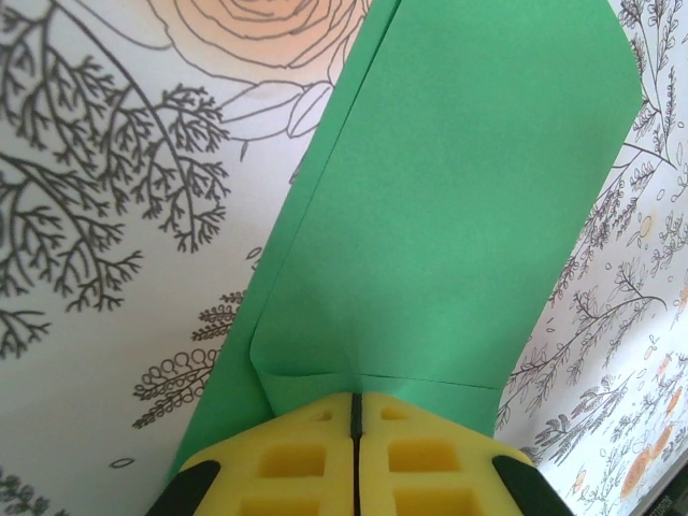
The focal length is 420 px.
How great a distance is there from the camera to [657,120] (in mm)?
143

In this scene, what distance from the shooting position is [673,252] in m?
0.19

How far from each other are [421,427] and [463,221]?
0.156 ft

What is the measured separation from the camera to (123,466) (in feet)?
0.22

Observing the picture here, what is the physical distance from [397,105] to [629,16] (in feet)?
0.28

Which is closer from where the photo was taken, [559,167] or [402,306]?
[402,306]

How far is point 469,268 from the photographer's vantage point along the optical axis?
104 mm

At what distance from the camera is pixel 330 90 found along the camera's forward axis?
6.9 cm

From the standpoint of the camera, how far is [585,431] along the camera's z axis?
19.5 centimetres

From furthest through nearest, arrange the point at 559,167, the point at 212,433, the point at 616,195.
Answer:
the point at 616,195 → the point at 559,167 → the point at 212,433

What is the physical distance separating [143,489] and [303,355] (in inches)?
1.37

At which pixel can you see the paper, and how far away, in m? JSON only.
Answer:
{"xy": [452, 215], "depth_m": 0.095}

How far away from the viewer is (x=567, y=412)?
17.4cm

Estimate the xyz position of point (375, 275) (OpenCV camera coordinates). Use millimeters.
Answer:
(6, 4, 87)

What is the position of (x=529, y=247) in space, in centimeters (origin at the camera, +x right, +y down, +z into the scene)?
(5.1, -0.3, 11.8)

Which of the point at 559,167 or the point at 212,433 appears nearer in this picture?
the point at 212,433

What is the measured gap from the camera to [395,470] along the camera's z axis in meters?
0.07

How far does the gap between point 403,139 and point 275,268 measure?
0.114 feet
